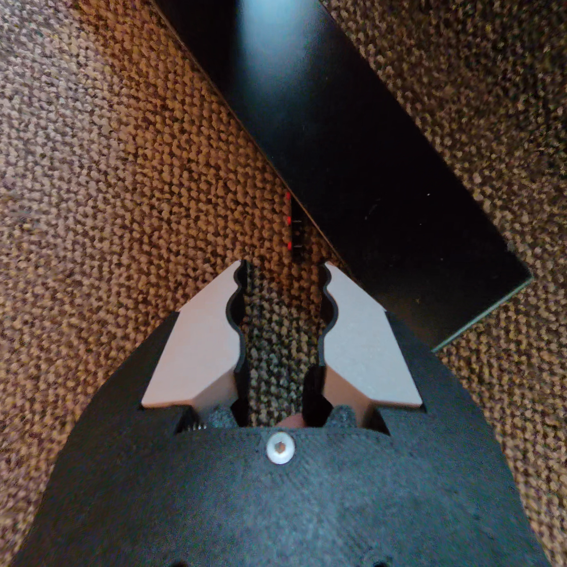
Could you work out the distance between the spot at pixel (179, 282) and the black slab at pixel (353, 160)?
A) 22.2 centimetres
B) 12.4 centimetres
C) 39.8 centimetres
B)
If I'm looking through this camera, how far away is the black slab at pixel (353, 160)?
A) 5.2 centimetres
B) 13.3 centimetres
C) 8.4 centimetres
B)
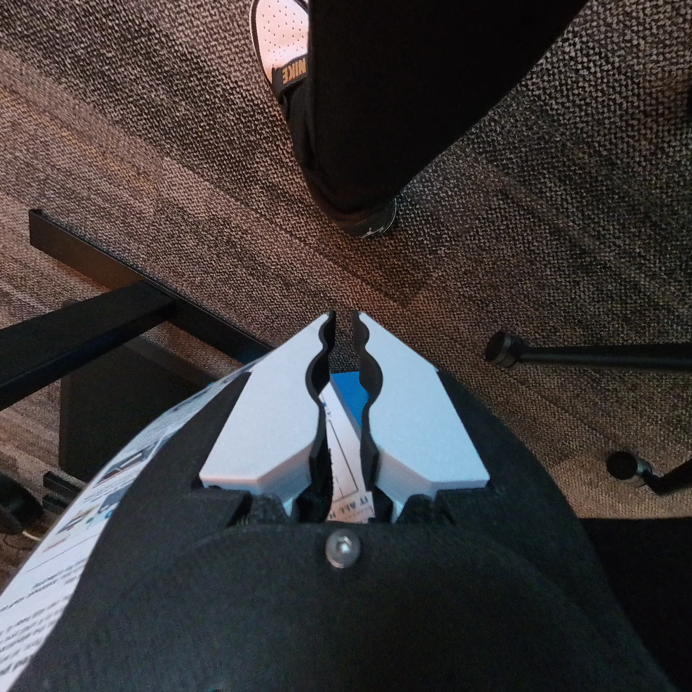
Could you work out the distance between the printed sheet at pixel (342, 449) and the spot at pixel (419, 329)?
A) 7.4 centimetres
B) 13.3 centimetres
C) 23.7 centimetres
D) 42.2 centimetres
D)
If I'm looking through this camera, how far away is the printed sheet at pixel (342, 449)?
A) 30.7 centimetres
B) 18.6 centimetres
B)
